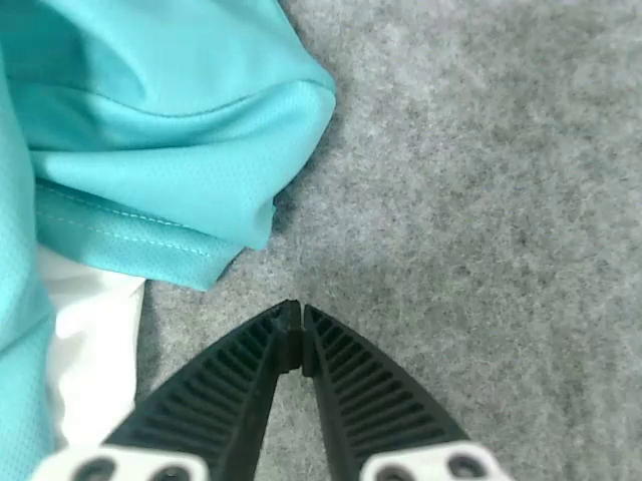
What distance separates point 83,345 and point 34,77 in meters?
0.08

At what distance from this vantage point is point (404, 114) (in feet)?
0.46

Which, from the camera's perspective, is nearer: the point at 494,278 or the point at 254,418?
the point at 254,418

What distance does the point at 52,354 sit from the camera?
0.13 m

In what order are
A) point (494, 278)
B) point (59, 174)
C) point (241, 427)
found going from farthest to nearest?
point (494, 278) → point (59, 174) → point (241, 427)

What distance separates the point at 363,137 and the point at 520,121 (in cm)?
4.7

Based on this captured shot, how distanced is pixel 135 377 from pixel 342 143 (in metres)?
0.10

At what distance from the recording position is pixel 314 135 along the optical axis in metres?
0.12

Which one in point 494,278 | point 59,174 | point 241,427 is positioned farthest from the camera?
point 494,278

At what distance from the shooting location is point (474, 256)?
0.14 meters

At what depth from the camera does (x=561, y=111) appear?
13.7 centimetres

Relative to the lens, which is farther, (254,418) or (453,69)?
(453,69)

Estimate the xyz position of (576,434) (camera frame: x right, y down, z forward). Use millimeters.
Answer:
(70, 55, 130)

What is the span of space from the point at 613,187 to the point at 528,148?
2.7cm

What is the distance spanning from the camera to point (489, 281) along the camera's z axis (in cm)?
13.4

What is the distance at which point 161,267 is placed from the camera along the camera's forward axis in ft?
0.43

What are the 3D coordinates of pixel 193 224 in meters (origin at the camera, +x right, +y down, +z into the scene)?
(-0.038, -0.004, 0.124)

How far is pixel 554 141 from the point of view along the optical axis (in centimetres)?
13.6

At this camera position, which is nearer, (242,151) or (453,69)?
(242,151)

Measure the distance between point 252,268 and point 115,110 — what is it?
57mm

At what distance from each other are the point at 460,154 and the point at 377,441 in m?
0.09

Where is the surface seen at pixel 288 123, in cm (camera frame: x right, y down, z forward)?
(-1.1, -3.1, 12.0)

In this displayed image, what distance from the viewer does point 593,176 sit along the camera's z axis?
135 millimetres
